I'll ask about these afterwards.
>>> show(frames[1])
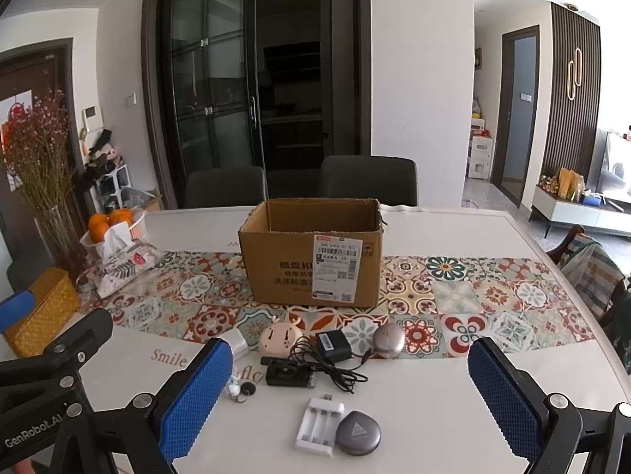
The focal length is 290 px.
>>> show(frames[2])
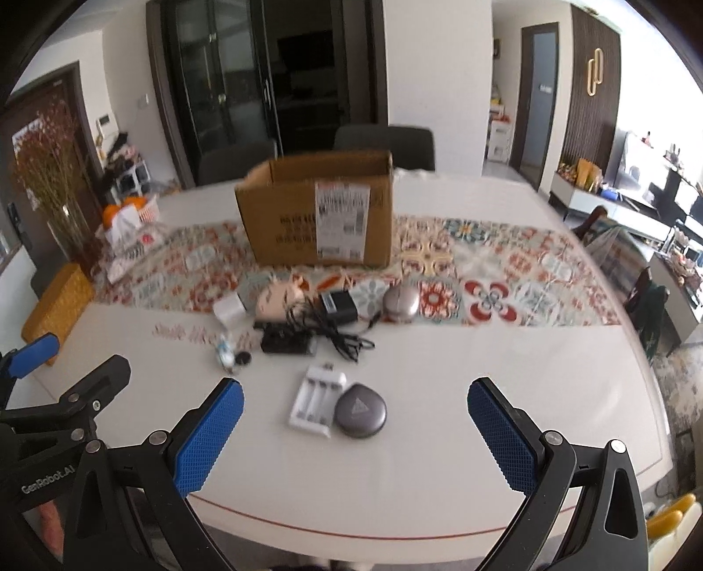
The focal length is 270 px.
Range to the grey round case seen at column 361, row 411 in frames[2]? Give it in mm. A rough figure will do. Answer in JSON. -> {"value_mm": 258}
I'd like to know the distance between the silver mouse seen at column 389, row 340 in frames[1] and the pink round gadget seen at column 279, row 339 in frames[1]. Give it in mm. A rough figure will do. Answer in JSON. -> {"value_mm": 165}
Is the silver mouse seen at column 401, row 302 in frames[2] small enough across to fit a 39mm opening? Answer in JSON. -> {"value": false}
